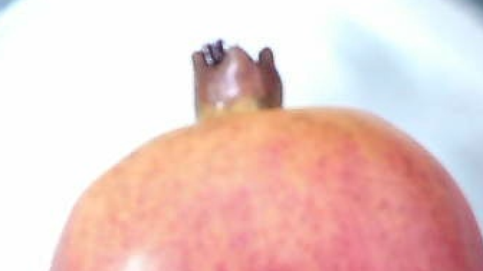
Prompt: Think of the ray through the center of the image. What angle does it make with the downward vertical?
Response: ~15°.

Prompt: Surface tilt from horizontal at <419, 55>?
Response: ~40°.

